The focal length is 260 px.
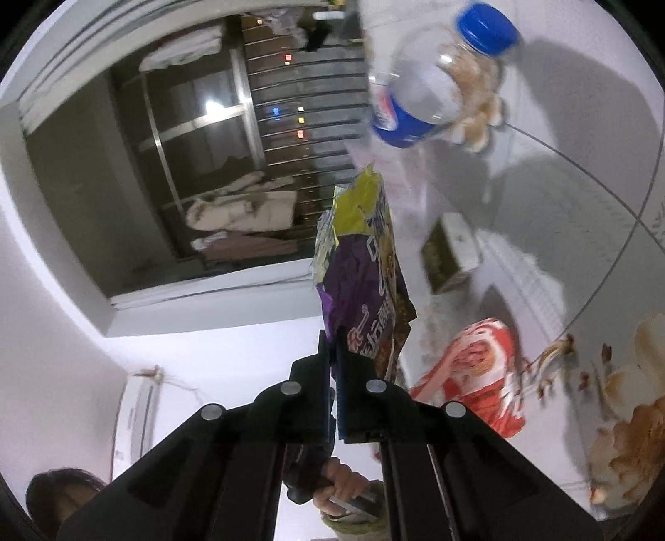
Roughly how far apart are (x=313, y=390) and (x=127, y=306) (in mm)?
2299

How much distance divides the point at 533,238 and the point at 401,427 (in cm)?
13.1

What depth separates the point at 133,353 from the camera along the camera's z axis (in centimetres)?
157.0

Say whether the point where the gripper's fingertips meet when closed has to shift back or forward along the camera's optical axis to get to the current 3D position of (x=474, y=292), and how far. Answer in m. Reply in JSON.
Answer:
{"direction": "forward", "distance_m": 0.071}

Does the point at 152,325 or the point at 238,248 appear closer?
the point at 152,325

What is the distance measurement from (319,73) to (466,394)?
2.39m

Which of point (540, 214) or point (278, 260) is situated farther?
point (278, 260)

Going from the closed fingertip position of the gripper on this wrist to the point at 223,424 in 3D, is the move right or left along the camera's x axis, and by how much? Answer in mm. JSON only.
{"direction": "left", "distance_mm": 33}

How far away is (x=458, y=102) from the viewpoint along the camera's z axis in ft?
0.48

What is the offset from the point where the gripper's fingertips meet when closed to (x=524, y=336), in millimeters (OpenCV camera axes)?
(130, 4, 3)

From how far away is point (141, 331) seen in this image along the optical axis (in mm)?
1455

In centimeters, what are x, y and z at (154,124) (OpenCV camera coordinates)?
(-172.1, -148.2, 173.9)

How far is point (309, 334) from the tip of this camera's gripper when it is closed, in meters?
1.41

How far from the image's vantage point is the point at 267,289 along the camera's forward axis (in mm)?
1596

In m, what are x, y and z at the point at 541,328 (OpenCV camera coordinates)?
(0.129, 0.033, 0.114)

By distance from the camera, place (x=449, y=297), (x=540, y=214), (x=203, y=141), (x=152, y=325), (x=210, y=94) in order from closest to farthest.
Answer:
(x=540, y=214) < (x=449, y=297) < (x=152, y=325) < (x=210, y=94) < (x=203, y=141)

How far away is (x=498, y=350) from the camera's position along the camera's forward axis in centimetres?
16.5

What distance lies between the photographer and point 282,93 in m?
1.80

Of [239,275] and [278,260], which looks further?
[278,260]

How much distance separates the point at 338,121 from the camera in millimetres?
2025

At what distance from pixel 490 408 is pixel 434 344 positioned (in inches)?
5.95

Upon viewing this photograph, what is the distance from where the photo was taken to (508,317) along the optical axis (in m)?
0.15

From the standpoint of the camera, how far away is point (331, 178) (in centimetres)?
239.3

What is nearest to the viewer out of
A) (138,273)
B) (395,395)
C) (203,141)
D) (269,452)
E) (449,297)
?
(269,452)

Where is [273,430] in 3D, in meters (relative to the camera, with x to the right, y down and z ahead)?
(-0.016, 0.043, 0.061)

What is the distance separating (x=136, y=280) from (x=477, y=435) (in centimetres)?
330.9

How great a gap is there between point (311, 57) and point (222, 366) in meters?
2.59
